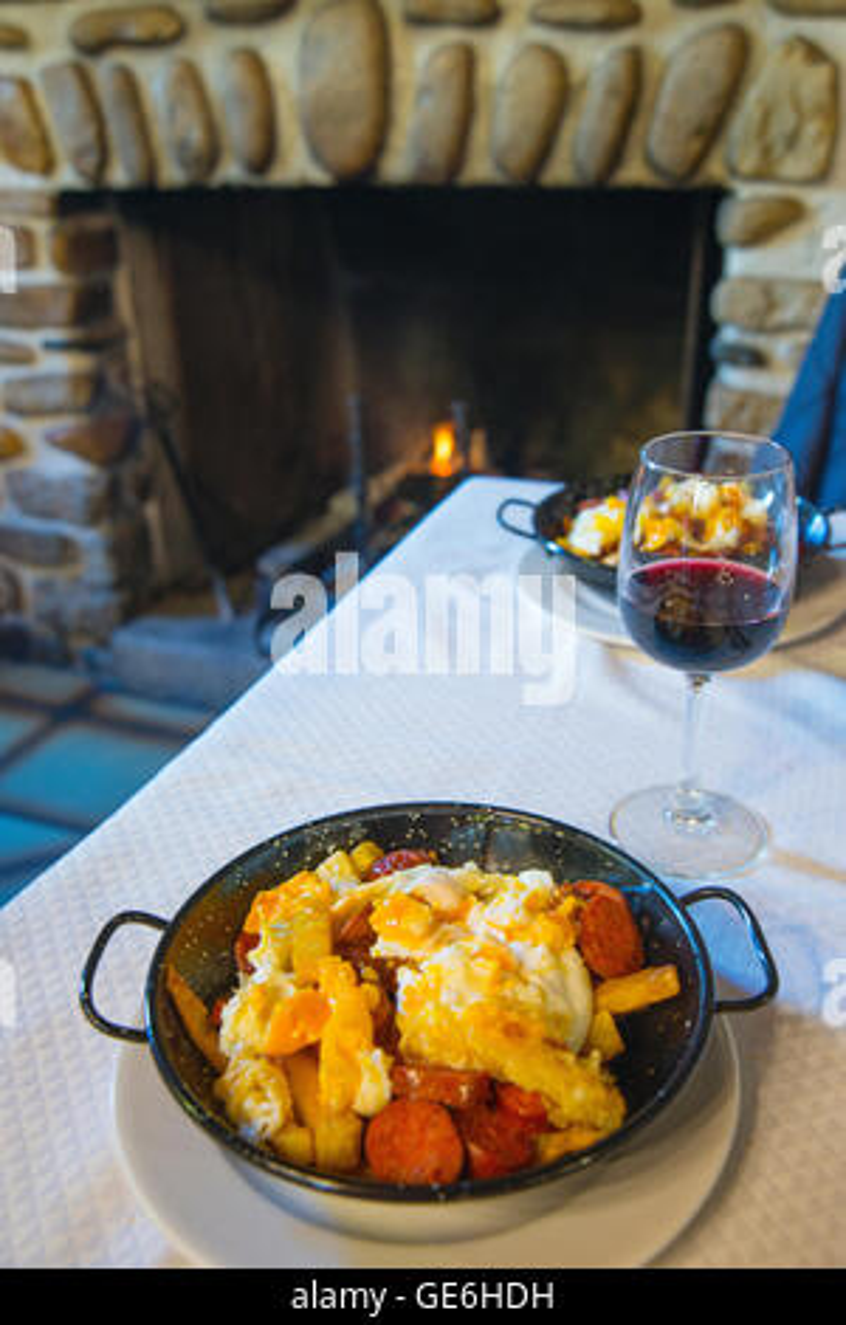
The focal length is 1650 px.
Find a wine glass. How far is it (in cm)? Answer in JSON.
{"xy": [703, 618], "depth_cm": 77.0}
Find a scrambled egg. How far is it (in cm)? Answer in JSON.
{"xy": [441, 1010], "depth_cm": 60.2}
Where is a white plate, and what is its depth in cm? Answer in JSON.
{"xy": [548, 1241], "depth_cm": 57.3}
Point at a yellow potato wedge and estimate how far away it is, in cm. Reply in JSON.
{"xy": [195, 1019], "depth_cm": 63.0}
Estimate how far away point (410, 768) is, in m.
0.866
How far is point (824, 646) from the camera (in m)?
0.973
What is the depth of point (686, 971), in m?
0.628
